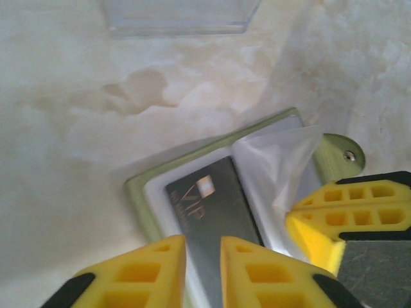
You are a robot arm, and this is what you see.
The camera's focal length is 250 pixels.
Between point (159, 242) and the dark VIP credit card at (213, 212), what's the distance? 8 cm
Between point (388, 205) and point (29, 234), what's the distance? 18 cm
Between point (170, 115) and point (27, 234), what's the distance? 10 cm
Between point (28, 284) and point (103, 282), what's the distance? 9 cm
How much farther off is the dark VIP credit card at (213, 212) than point (103, 282)? 10 cm
